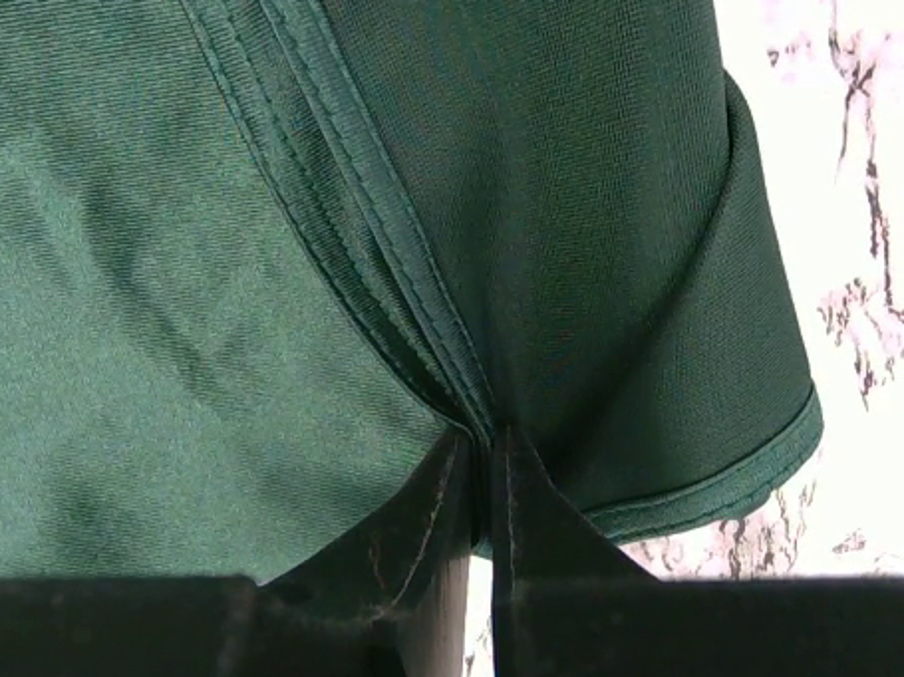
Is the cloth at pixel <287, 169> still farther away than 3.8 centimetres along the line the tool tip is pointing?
No.
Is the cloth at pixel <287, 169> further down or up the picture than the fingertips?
Up.
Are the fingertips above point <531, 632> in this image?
Yes.
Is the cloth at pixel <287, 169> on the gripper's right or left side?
Left.
